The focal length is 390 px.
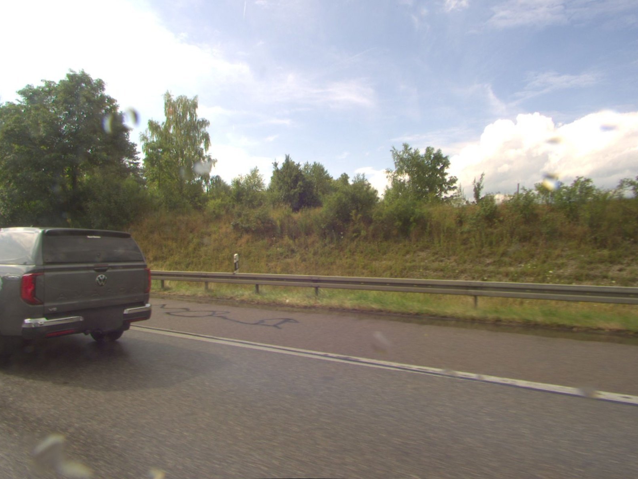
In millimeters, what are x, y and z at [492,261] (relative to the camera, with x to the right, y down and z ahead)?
(6396, 782, 14830)

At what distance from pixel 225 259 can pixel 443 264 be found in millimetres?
10471

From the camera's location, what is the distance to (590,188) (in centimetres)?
1590

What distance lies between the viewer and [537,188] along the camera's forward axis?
16907mm

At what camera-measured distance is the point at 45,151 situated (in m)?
26.7

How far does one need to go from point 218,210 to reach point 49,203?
11.4m

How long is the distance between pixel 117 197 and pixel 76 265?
2131 centimetres

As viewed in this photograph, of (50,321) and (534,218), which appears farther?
(534,218)

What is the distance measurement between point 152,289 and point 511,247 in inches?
530

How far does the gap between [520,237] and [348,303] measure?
357 inches

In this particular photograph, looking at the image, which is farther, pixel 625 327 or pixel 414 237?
pixel 414 237

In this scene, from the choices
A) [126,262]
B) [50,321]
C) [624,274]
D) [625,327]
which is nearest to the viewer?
[50,321]

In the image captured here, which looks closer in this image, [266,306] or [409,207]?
[266,306]

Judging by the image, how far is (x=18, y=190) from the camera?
1040 inches

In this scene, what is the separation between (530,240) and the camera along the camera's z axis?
15.3 metres

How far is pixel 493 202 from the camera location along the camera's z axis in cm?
1785

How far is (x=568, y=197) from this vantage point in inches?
608

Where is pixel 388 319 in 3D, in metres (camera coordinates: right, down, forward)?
(1.57, 1.76, 9.00)

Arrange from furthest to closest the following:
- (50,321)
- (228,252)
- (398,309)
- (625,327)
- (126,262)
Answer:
(228,252)
(398,309)
(625,327)
(126,262)
(50,321)

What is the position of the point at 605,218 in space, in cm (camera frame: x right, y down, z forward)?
(980, -67, 1401)

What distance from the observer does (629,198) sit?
15.6 metres

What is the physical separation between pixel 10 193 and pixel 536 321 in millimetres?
29561

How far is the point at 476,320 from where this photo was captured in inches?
321
